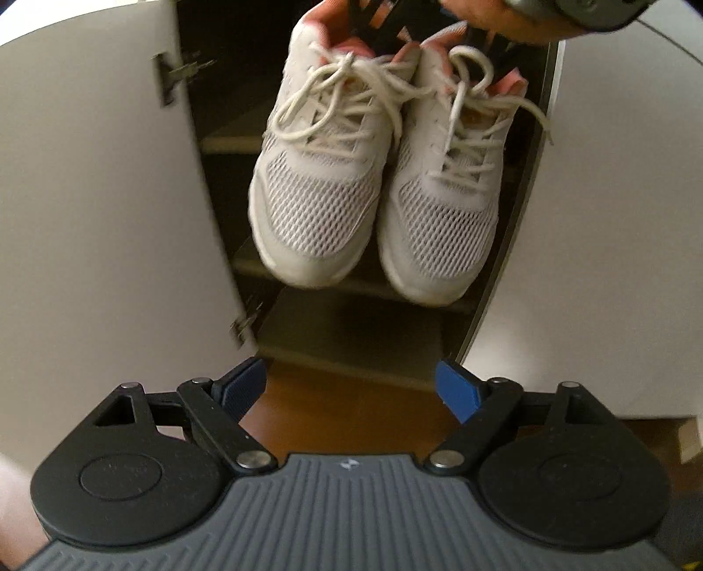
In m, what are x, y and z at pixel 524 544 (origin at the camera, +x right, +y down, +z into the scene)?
(0.027, 0.040, 0.036)

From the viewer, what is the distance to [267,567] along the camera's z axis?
34mm

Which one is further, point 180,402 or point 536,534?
point 180,402

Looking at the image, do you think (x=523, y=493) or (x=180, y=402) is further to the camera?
(x=180, y=402)

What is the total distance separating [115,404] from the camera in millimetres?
76

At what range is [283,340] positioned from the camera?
547 mm

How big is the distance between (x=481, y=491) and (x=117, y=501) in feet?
0.224

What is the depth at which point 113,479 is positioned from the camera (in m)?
0.044

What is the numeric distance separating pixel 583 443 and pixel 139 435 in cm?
10.5

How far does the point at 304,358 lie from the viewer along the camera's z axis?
53.2 cm

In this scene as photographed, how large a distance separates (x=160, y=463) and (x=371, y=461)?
45 mm

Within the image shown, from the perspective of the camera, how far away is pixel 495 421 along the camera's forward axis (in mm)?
75

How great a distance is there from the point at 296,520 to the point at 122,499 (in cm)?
3.4

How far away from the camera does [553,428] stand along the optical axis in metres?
0.066

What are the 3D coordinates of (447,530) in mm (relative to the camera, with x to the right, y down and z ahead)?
(15, 39, 42)

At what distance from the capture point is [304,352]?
53.5cm

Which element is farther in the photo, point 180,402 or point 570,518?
point 180,402
